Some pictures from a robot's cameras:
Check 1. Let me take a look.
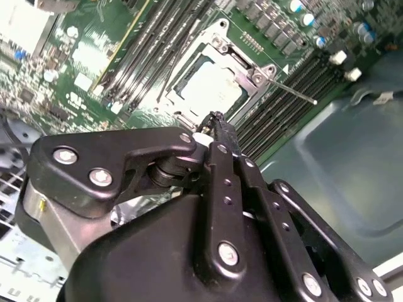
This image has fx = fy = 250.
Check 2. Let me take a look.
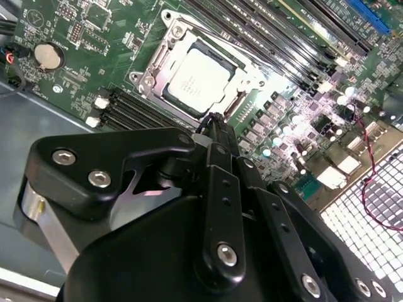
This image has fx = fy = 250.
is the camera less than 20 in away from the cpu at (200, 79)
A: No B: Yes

B: Yes

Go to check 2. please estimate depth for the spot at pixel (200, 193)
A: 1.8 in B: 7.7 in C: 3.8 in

C: 3.8 in

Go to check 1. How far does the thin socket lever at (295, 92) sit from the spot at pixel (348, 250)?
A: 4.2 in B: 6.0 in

B: 6.0 in

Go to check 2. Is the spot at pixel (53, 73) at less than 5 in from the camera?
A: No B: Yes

A: No

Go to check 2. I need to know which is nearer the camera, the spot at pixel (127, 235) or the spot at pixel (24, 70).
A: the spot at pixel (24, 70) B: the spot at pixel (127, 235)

B: the spot at pixel (127, 235)

